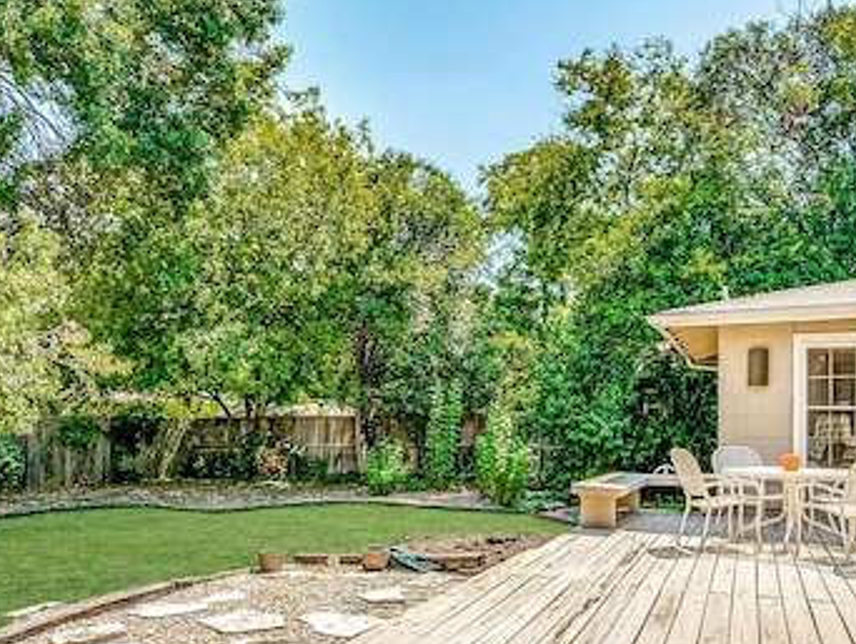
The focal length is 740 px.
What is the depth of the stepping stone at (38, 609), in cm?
476.8
